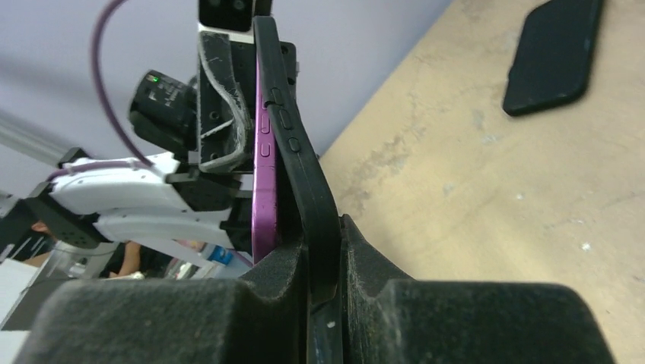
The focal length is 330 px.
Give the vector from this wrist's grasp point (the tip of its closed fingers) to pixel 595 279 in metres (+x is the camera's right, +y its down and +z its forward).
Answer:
(0.184, 0.048, 0.073)

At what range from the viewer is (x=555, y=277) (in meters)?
0.24

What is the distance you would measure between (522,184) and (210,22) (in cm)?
30.3

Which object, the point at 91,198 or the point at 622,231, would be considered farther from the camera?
the point at 91,198

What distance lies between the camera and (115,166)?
41.3cm

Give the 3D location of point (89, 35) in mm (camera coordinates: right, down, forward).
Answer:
(-414, -265, 566)

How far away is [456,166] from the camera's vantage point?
1.240 feet

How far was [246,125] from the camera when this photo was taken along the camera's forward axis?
20.0 cm

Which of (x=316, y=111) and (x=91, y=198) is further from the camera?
(x=316, y=111)

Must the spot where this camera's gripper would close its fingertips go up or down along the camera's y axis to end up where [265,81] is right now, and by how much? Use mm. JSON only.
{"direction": "up", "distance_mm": 61}

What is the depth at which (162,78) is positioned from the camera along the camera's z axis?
303 mm

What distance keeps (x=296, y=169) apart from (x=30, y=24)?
0.70 meters

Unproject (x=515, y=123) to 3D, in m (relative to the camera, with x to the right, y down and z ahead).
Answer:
(0.194, -0.067, 0.340)

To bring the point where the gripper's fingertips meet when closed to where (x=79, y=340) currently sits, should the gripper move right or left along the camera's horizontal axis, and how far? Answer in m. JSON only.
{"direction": "left", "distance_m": 0.022}

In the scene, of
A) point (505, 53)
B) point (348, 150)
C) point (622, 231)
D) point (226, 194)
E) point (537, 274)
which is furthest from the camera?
point (348, 150)

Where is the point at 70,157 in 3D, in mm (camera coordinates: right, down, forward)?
(-353, -42, 446)

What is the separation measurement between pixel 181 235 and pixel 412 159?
1.127 feet

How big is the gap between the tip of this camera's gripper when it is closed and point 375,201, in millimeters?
333

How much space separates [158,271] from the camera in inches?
63.04

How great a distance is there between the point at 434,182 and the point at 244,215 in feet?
0.82

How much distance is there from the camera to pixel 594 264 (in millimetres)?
227

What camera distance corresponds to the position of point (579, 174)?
26.4 centimetres

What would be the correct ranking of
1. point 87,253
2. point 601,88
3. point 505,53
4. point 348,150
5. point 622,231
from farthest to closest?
point 87,253 > point 348,150 > point 505,53 > point 601,88 > point 622,231

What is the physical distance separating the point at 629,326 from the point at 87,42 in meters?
0.79

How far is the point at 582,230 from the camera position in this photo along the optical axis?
0.799ft

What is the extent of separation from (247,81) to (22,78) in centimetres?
63.0

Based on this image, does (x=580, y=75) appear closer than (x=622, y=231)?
No
